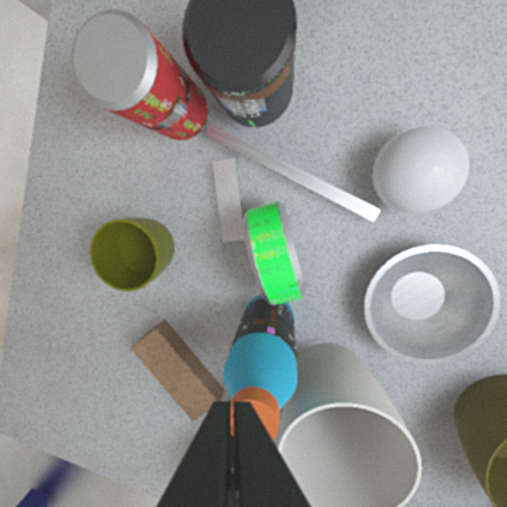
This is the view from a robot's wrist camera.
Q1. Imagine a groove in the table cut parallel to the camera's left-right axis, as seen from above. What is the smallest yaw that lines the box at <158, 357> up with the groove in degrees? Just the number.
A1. 51

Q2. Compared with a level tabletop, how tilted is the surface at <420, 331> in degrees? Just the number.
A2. 36

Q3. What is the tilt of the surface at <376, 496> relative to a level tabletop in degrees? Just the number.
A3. 88

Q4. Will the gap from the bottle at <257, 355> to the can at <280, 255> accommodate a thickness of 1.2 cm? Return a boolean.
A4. false

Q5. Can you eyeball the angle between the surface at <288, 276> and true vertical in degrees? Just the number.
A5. 73

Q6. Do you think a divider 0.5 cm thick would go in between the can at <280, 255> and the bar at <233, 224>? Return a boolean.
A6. true

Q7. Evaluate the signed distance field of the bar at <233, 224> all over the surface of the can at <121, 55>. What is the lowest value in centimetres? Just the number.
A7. 2.9

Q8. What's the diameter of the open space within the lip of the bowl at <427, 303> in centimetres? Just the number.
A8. 9.8

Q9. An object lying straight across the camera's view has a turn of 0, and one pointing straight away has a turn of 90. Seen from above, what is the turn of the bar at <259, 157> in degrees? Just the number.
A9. 27

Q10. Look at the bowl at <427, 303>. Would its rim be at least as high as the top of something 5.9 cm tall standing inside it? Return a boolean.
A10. false

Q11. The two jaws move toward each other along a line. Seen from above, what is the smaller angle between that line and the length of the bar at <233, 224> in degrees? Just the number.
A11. 82

